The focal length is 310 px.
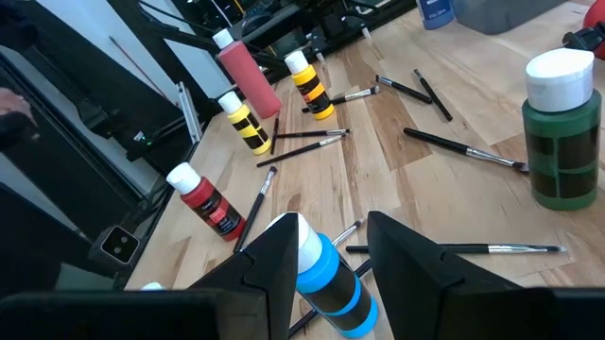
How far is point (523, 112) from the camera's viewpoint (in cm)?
17.7

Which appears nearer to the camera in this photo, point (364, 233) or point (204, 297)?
point (204, 297)

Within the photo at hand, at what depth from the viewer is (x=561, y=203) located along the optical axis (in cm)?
19.4

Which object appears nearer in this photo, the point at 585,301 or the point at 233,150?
the point at 585,301

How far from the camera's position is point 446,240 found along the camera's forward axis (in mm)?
224

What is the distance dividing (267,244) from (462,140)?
0.268m

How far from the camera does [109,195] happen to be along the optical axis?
2.335 metres

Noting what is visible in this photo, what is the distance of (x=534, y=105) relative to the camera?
0.166m

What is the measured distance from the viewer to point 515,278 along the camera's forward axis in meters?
0.184

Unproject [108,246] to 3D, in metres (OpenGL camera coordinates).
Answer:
(-0.265, -0.101, -0.400)

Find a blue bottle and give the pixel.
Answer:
(331, 279)

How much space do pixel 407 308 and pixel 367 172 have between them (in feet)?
0.840

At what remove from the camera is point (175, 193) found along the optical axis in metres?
0.539

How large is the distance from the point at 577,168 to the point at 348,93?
0.349 metres

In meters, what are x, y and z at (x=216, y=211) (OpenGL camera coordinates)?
(-0.100, -0.044, -0.328)

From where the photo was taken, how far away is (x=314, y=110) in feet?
1.506

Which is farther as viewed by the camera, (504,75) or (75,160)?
(75,160)

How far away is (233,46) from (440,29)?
0.339 meters
